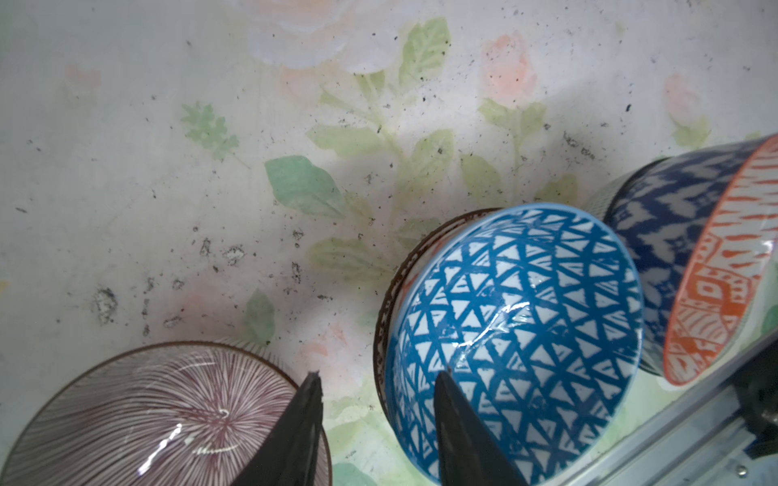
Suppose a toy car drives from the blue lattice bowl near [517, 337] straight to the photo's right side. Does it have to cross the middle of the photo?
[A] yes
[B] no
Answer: B
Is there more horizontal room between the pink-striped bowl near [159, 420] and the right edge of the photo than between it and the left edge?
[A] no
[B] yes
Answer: B
